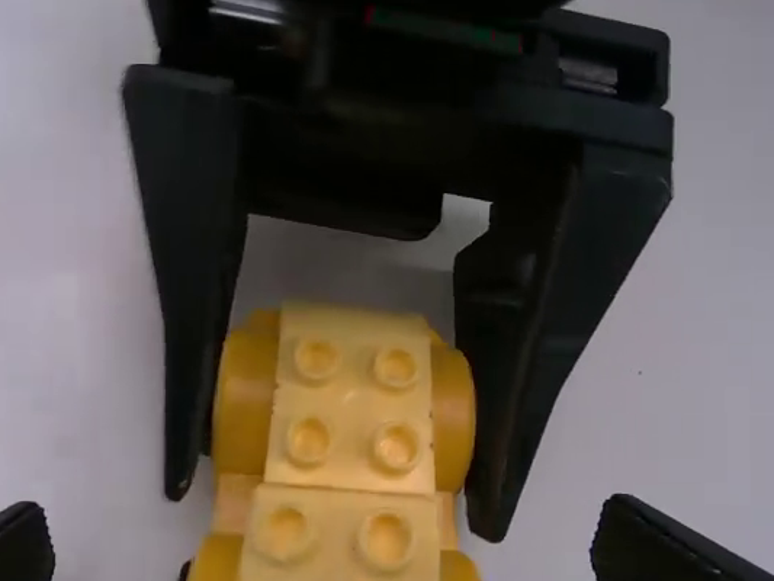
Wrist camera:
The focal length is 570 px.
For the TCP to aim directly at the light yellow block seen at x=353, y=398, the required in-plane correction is six millimetres to the right and ten millimetres up.
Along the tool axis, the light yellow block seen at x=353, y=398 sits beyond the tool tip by twenty-four millimetres.
